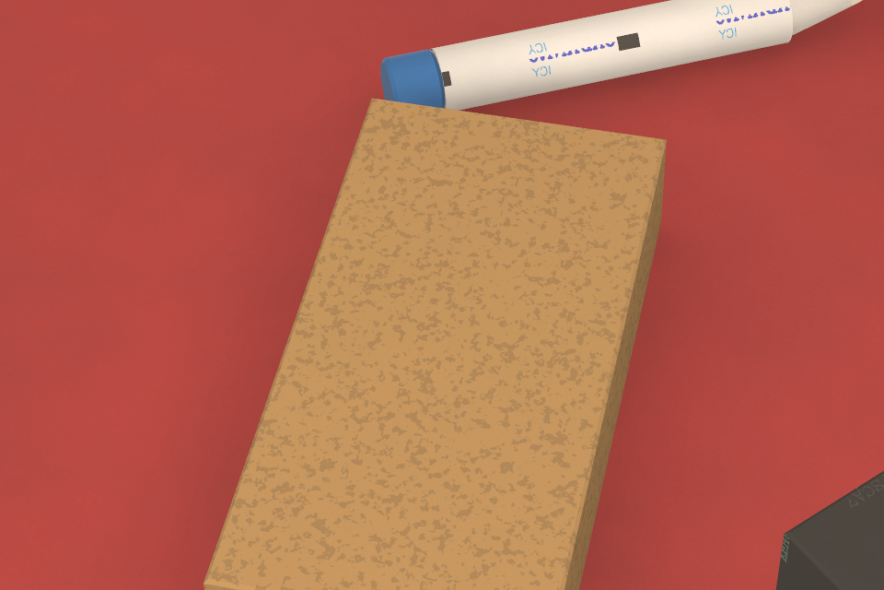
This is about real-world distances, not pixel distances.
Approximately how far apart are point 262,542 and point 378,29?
7.67 inches

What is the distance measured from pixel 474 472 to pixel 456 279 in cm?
5.5

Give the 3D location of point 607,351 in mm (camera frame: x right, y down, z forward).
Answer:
(37, 13, 531)

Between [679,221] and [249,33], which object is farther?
[249,33]

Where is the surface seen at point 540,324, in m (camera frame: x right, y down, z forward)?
(0.022, 0.007, 0.536)

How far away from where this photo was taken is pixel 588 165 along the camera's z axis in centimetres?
56.9

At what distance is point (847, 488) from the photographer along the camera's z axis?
1.780 feet

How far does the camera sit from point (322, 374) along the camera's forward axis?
1.732ft

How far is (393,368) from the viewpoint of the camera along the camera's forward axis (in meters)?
0.529

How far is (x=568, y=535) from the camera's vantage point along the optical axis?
0.498 m

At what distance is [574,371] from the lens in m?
0.527

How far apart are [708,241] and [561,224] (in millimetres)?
54

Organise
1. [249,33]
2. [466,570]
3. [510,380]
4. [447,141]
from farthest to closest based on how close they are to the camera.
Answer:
[249,33] → [447,141] → [510,380] → [466,570]

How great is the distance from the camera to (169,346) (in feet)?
1.886

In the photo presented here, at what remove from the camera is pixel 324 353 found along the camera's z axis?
0.532m

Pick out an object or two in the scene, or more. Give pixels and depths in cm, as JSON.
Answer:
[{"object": "marker", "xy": [595, 49], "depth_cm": 61.9}]

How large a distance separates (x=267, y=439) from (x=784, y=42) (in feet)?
0.659

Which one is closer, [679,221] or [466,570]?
[466,570]
